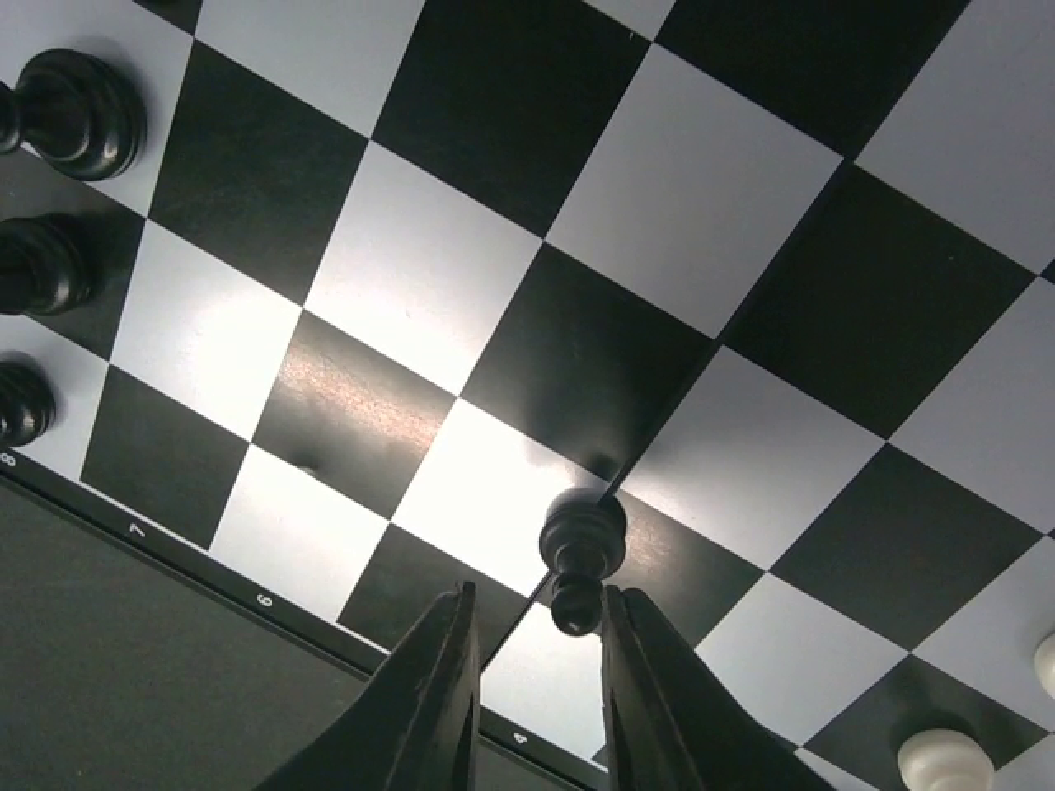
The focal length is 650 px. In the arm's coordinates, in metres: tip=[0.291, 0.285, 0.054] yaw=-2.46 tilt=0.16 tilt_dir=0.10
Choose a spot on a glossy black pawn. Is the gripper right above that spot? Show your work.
Glossy black pawn: at (71, 106)
Where the gripper would land: (555, 542)
Gap right in the picture ~ -0.074 m
Gap up in the picture ~ 0.073 m
Picture right, in the arm's axes = (cos(yaw), sin(yaw)) = (cos(-2.46), sin(-2.46)) = (-0.777, -0.630)
Picture up, in the arm's axes = (-sin(yaw), cos(yaw)) = (0.630, -0.777)
Move = gap right * picture right + gap up * picture up = -0.074 * (-0.777, -0.630) + 0.073 * (0.630, -0.777) = (0.103, -0.010) m
Target = tip + move = (0.291, 0.285) + (0.103, -0.010) = (0.394, 0.275) m
Distance to move = sqrt(0.103**2 + (-0.010)**2) = 0.103 m
Lined up (within 0.02 m)? 0.103 >= 0.02, so no
